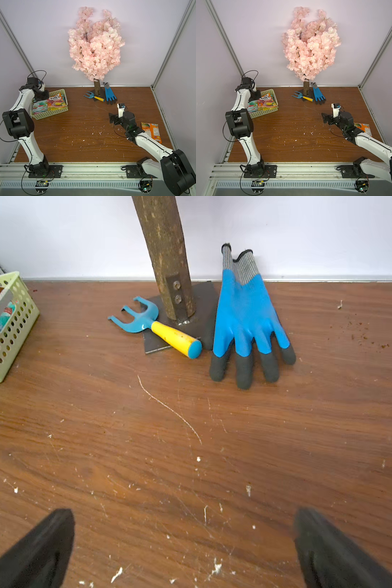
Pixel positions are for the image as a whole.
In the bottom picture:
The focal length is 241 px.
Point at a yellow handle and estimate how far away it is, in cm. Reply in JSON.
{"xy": [156, 326], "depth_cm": 38.7}
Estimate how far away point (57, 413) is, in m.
0.35
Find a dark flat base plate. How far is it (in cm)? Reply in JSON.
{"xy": [203, 299], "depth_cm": 42.9}
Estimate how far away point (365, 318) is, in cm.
33.8
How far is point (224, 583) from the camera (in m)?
0.20
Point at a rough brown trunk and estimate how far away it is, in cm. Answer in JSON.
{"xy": [165, 236], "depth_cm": 31.0}
